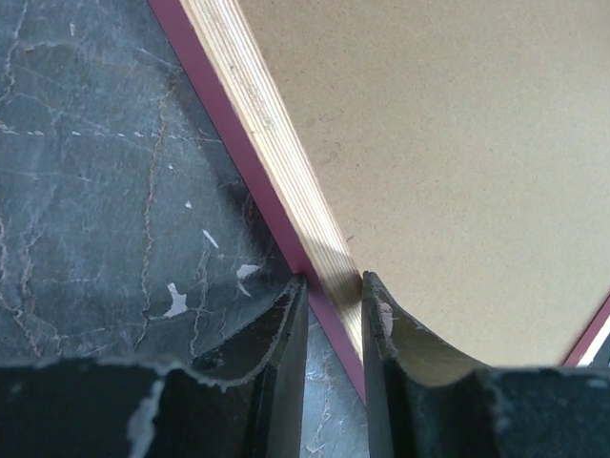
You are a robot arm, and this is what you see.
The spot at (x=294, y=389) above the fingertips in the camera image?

Nope.

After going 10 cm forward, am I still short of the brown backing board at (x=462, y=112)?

Nope.

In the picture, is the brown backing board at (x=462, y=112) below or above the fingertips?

Above.

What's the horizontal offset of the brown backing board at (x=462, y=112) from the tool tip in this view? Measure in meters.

Right: 0.060 m.

